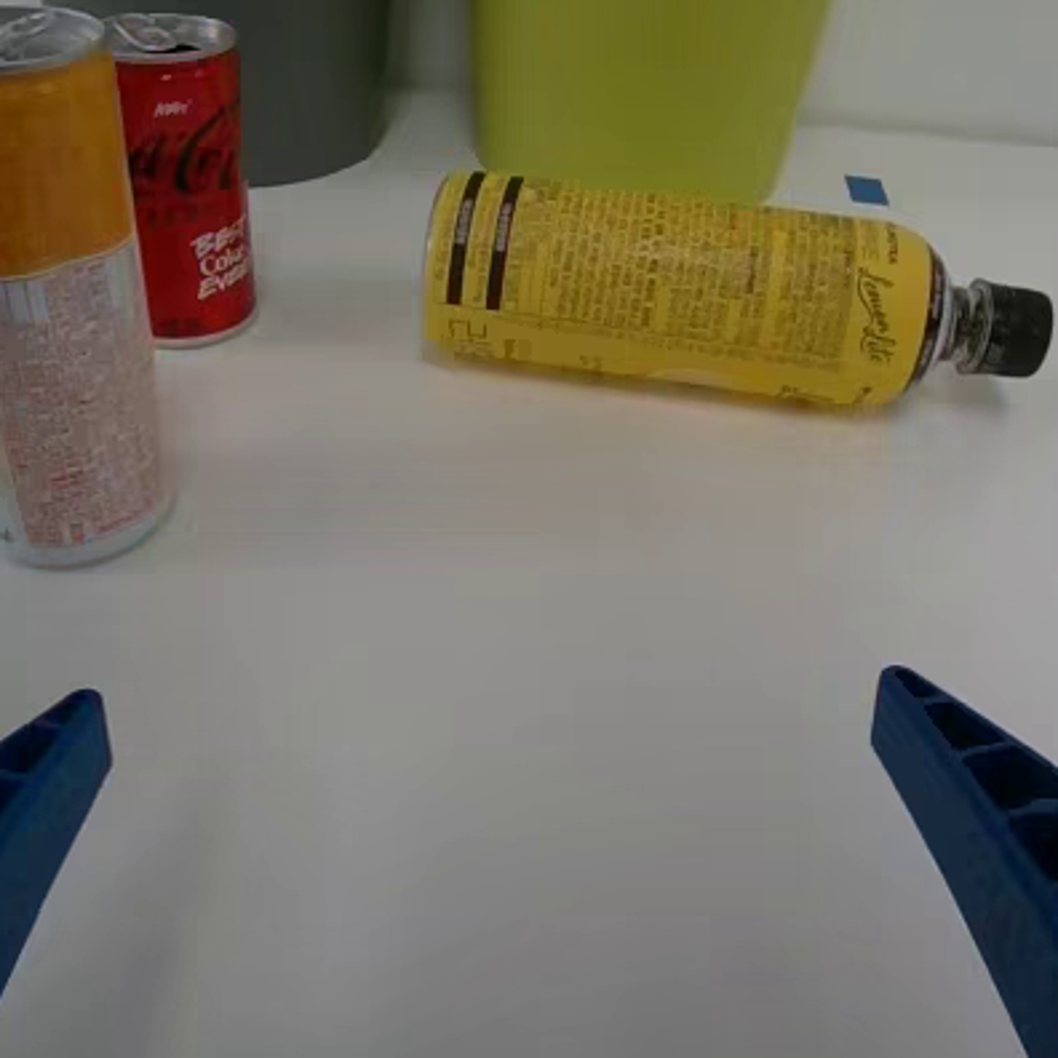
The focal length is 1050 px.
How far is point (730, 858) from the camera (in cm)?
21.8
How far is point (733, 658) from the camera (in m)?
0.266
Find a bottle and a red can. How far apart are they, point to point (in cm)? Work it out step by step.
Bottle: at (837, 311), depth ≈ 32.9 cm
Red can: at (183, 126), depth ≈ 33.3 cm
Offset across the image ≈ 21.5 cm
Depth offset = 33.3 - 32.9 = 0.4 cm
Total distance = √(offset across the image² + depth offset²) = √(21.5² + 0.4²) = 21.5 cm
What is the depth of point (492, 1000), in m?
0.191
